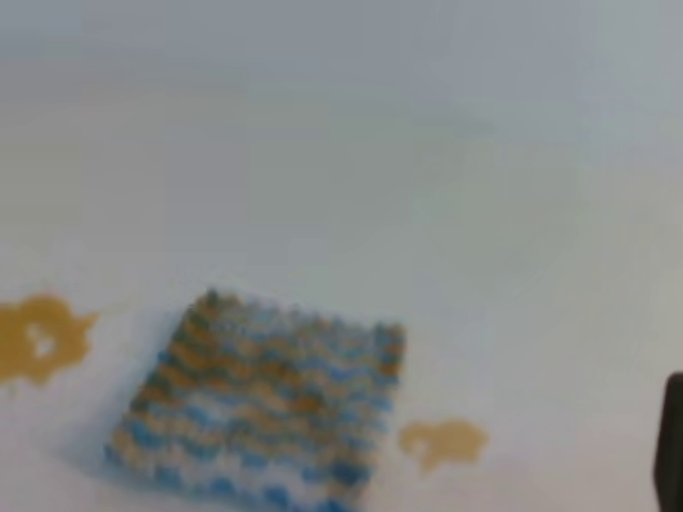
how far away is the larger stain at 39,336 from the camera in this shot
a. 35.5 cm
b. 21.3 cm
a
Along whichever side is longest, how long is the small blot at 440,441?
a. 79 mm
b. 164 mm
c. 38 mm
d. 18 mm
c
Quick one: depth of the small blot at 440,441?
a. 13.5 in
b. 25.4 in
a
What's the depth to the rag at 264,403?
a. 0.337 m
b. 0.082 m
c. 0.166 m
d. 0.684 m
a
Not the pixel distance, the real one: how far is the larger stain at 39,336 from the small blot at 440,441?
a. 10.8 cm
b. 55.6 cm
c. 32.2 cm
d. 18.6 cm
d
